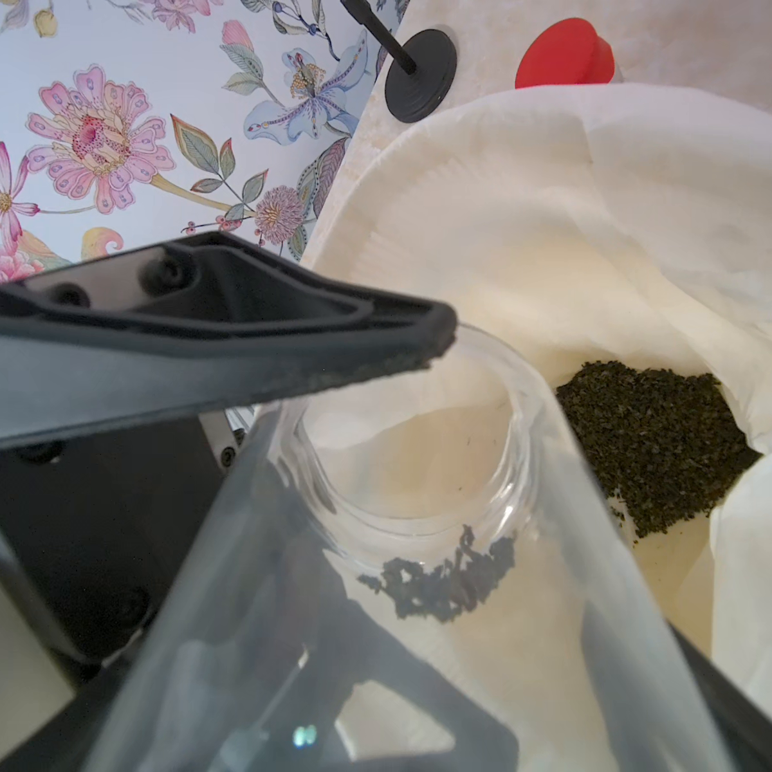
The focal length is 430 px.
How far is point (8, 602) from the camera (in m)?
0.08
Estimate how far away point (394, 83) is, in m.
0.61
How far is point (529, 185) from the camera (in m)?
0.19
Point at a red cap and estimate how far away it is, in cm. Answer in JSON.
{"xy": [568, 57], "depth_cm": 32.5}
